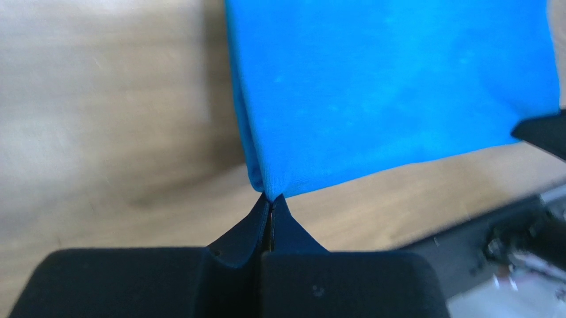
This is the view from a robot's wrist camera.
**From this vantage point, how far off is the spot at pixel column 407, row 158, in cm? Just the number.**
17.8

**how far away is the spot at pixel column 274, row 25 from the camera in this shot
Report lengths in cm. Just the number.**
12.8

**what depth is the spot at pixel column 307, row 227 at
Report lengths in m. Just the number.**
0.223

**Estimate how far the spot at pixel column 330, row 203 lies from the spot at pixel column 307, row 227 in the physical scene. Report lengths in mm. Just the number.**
26

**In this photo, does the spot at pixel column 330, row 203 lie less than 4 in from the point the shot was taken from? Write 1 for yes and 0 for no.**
0

